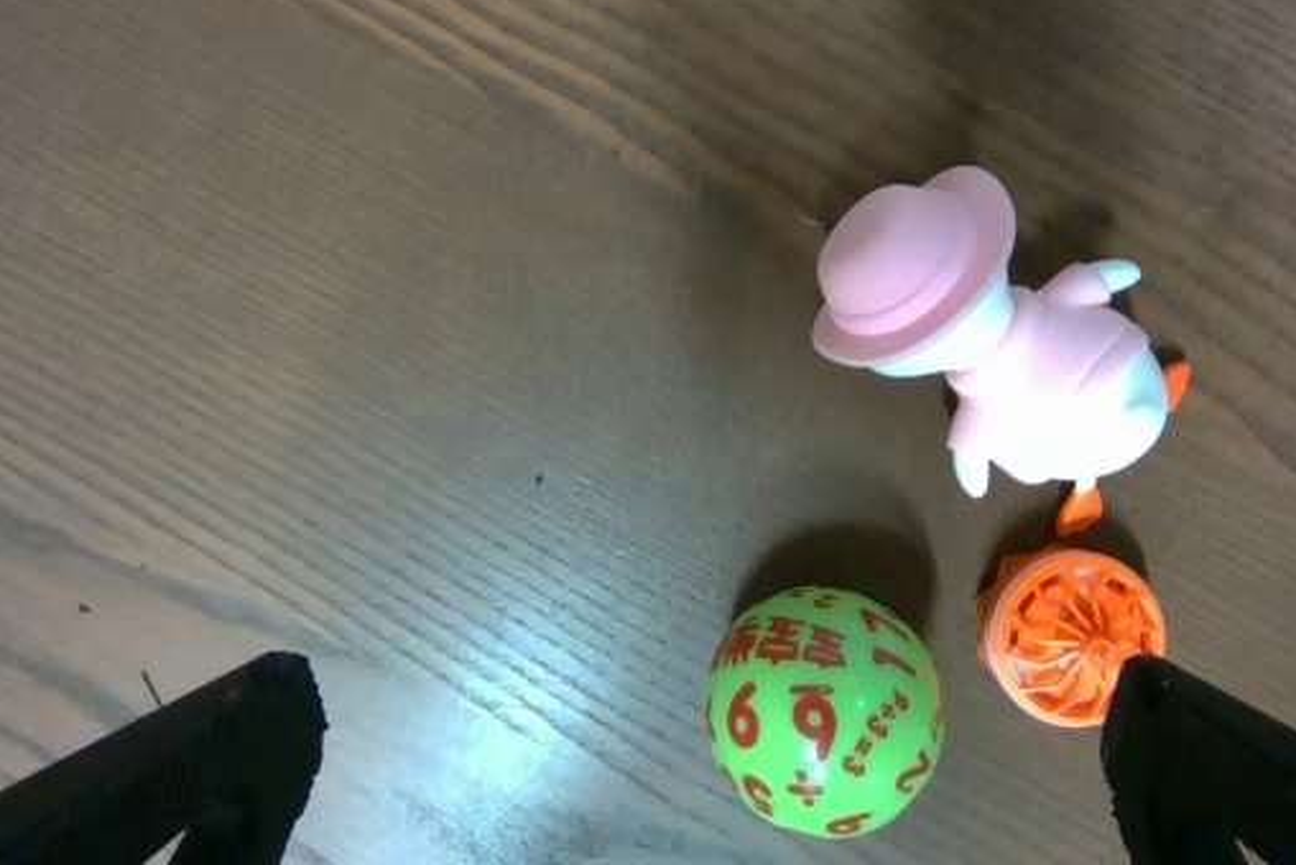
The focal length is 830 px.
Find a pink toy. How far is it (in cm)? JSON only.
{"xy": [1067, 391], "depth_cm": 22.2}
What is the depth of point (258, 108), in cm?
27.1
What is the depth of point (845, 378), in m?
0.27
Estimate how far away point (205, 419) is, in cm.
27.2
